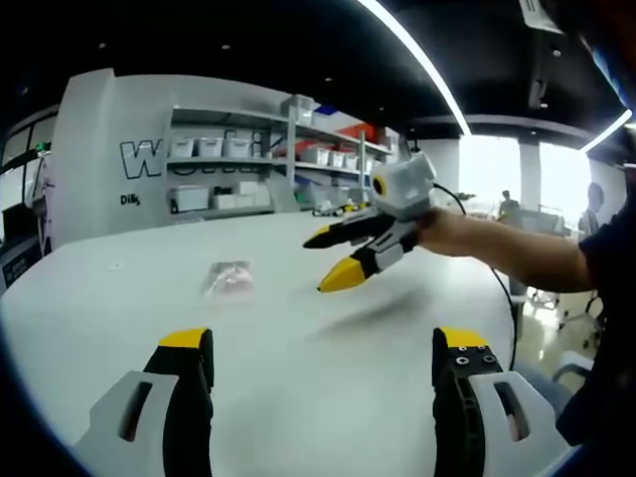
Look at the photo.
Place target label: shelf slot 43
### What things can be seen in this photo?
There is a white table with a small clear packet on it, a person's arm with a hand-held gripper, shelves of white boxes, chairs and ceiling lights.

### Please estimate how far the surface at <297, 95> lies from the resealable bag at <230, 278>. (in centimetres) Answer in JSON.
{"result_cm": 290.7}

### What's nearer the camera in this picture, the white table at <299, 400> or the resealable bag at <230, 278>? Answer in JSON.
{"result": "white table"}

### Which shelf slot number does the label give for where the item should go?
The label says the item should go in shelf slot 43.

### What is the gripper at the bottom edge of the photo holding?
Nothing, its jaws are open

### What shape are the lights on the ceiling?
They are long, thin straight strips.

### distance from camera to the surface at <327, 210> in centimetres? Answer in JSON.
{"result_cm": 118.7}

